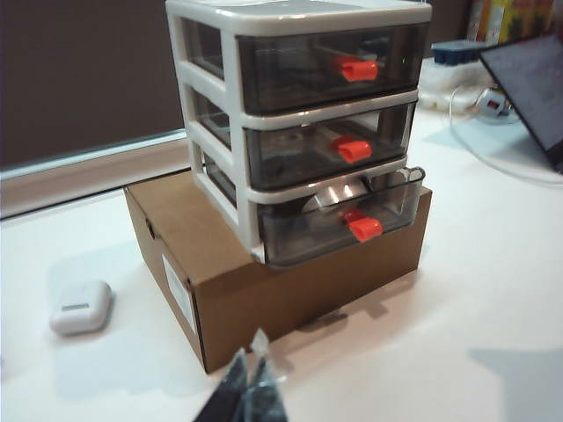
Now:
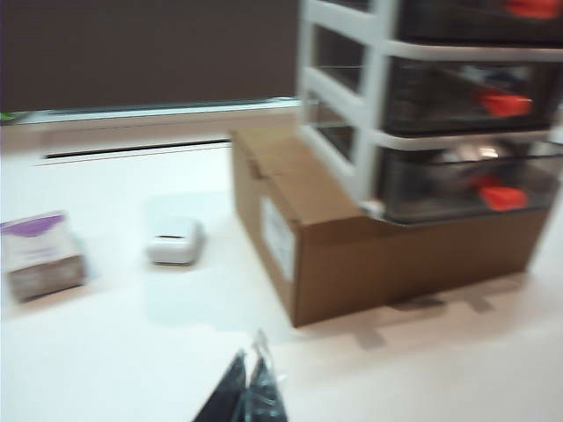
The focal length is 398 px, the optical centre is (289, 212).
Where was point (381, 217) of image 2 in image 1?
[266, 262]
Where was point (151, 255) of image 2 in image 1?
[58, 329]
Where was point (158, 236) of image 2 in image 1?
[63, 308]
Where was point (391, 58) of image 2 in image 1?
[245, 129]
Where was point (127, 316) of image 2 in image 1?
[40, 398]
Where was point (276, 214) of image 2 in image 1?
[173, 271]
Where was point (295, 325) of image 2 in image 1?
[207, 372]
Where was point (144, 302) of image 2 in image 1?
[56, 380]
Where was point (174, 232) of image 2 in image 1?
[79, 300]
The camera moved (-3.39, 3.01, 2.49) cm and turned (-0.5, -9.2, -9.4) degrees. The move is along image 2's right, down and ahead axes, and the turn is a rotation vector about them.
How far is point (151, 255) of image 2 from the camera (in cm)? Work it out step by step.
Match in image 1: (58, 329)
Lens distortion: small
Corrected for the turn = (58, 329) rotated by (0.5, 9.2, 9.4) degrees = (123, 285)
Parallax in y = 285 - 255 = 30 px
Pixels from centre = 285 - 212 = 73 px
Depth = (focal length × move down - pixels from centre × move ahead) / parallax = (398 × 3.01 - 73 × 2.49) / 30 = (1197.98 - 181.77) / 30 = 1016.21 / 30 = 33.9 cm
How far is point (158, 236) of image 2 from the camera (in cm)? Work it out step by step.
Match in image 1: (63, 308)
Lens distortion: small
Corrected for the turn = (63, 308) rotated by (0.5, 9.2, 9.4) degrees = (130, 267)
Parallax in y = 267 - 236 = 31 px
Pixels from centre = 267 - 212 = 55 px
Depth = (focal length × move down - pixels from centre × move ahead) / parallax = (398 × 3.01 - 55 × 2.49) / 31 = (1197.98 - 136.95) / 31 = 1061.03 / 31 = 34.2 cm
